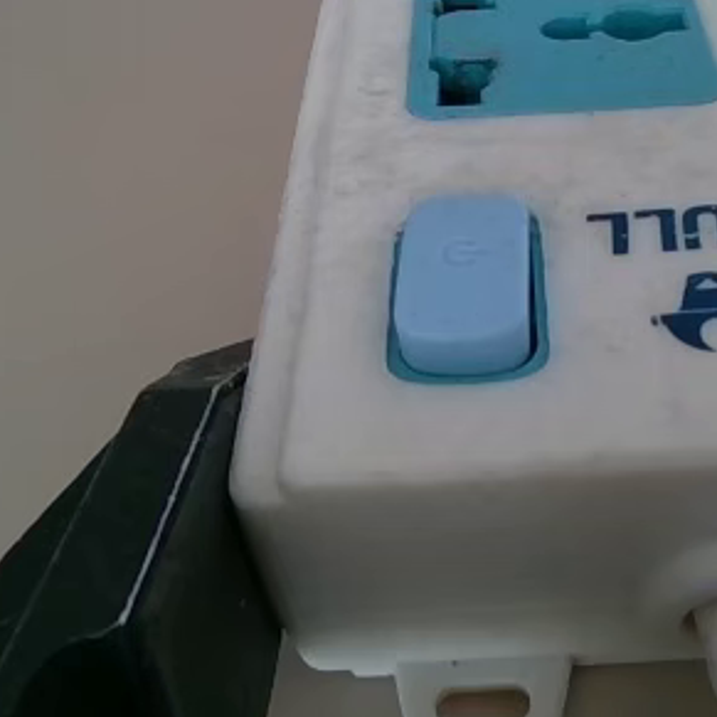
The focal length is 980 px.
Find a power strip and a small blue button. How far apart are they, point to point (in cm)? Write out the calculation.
Power strip: at (604, 373), depth: about 7.2 cm
Small blue button: at (461, 279), depth: about 7.3 cm
Offset in the image plane: about 1.3 cm
Depth offset = 7.3 - 7.2 = 0.1 cm
Distance = sqrt(offset in the image plane^2 + depth offset^2) = sqrt(1.3^2 + 0.1^2) = 1.3 cm
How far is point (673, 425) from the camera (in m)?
0.068
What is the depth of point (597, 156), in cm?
8.8
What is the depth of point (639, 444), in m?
0.068
